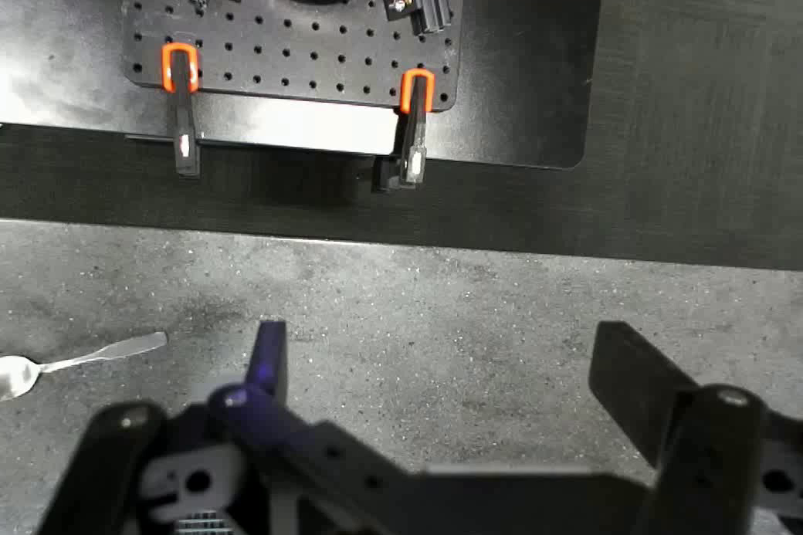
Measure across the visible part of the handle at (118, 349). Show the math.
Real size ≈ 11.2 cm
Endpoints: (40, 369), (167, 338)
Apparent size = sqrt((167 - 40)^2 + (369 - 338)^2) = 131 px
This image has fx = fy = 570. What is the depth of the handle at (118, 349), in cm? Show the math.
Depth = focal length * real size / apparent size = 570 * 11.2 / 131 = 48.7 cm
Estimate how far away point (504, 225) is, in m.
1.443
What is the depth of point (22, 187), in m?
1.228
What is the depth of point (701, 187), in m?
1.522
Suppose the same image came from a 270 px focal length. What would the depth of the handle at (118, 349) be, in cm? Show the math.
Depth = focal length * real size / apparent size = 270 * 11.2 / 131 = 23.1 cm
